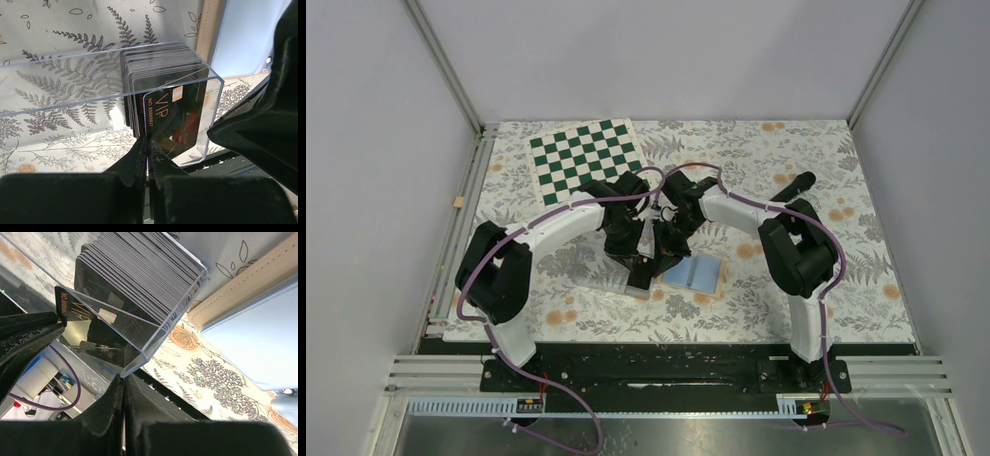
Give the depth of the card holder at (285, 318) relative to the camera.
10.6 centimeters
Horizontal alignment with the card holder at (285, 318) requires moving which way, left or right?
right
